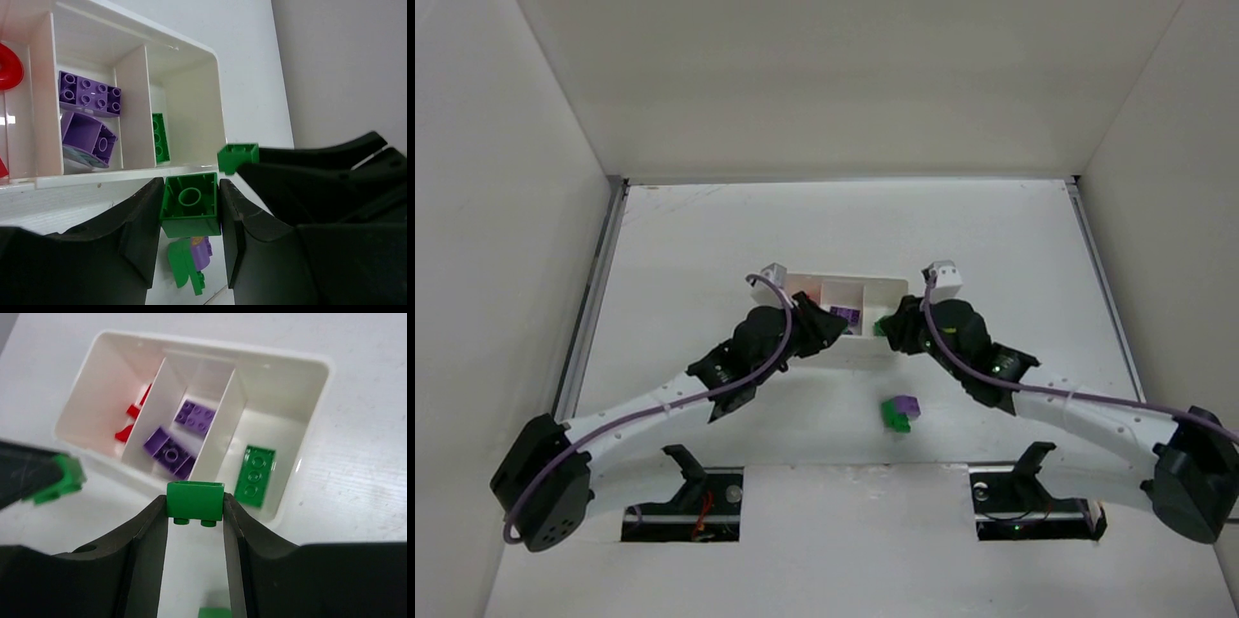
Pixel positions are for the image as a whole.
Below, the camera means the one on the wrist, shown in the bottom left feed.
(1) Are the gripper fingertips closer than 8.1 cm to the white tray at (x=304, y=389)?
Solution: No
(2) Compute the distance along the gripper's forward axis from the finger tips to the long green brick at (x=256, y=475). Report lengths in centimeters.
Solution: 8.2 cm
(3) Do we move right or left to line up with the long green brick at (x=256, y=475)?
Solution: Right
